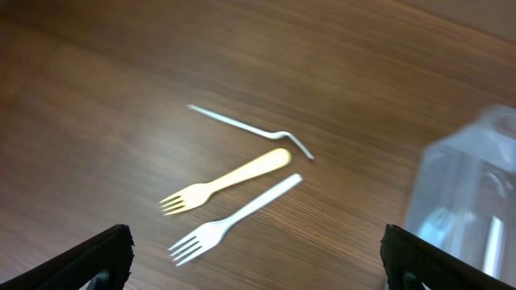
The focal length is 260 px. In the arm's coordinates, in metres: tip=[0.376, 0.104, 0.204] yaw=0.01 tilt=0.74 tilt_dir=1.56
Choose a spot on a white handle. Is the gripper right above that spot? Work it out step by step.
White handle: pixel (284, 186)
Going straight down, the gripper lands at: (252, 228)
Error right in the picture ≈ 0.037 m
Error up in the picture ≈ 0.049 m
Picture right, in the arm's axes = (cos(yaw), sin(yaw)) = (cos(0.01), sin(0.01)) = (1.000, 0.010)
Picture up, in the arm's axes = (-sin(yaw), cos(yaw)) = (-0.010, 1.000)
Move = error right × picture right + error up × picture up = 0.037 × (1.000, 0.010) + 0.049 × (-0.010, 1.000) = (0.037, 0.049) m
Goal = tip + move = (0.376, 0.104) + (0.037, 0.049) = (0.413, 0.153) m
Length of the move = √(0.037² + 0.049²) = 0.061 m
Lined up (within 0.02 m)? 0.061 ≥ 0.02, so no
